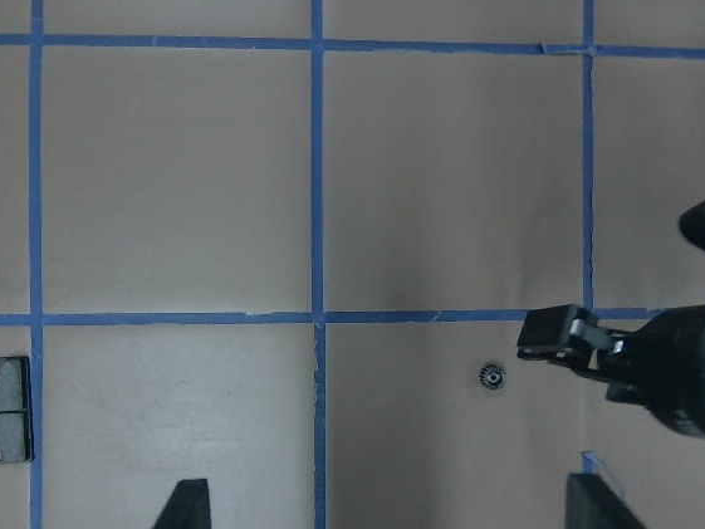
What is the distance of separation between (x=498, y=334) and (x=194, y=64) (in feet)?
1.165

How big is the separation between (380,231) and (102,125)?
0.255 metres

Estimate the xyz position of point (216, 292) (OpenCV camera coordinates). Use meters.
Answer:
(-0.117, 0.024, 0.499)

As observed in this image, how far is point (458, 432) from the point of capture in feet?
1.684

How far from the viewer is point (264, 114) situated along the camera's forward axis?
0.508m

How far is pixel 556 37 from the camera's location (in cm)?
53.3

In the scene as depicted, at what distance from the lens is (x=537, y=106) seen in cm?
53.0

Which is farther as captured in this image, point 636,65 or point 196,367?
point 636,65

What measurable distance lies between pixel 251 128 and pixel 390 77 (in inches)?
5.11

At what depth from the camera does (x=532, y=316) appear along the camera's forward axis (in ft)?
1.302

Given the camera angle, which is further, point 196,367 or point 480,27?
point 480,27

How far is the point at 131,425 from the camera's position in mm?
489

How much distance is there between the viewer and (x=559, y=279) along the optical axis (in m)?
0.526

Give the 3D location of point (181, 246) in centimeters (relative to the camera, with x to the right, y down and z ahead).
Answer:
(-14.7, -1.5, 49.8)

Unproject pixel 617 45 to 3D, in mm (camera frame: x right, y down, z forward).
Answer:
(240, -198, 537)

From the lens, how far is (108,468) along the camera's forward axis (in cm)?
48.6

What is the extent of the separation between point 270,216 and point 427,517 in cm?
29.7

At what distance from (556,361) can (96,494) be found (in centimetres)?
38.8

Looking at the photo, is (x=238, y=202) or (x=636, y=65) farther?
(x=636, y=65)

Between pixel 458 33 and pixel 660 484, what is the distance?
0.445 m

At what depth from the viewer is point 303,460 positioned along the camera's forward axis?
500 mm
